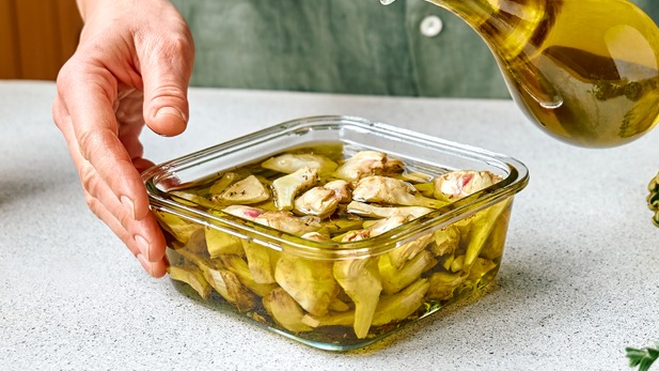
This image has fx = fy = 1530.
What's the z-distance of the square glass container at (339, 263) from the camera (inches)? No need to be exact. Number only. 31
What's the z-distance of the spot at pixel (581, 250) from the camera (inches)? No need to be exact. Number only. 38
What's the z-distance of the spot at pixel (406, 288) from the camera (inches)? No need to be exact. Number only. 33
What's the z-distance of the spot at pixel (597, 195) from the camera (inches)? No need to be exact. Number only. 42
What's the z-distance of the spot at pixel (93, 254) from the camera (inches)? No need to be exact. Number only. 38
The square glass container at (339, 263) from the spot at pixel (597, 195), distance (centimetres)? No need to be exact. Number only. 33
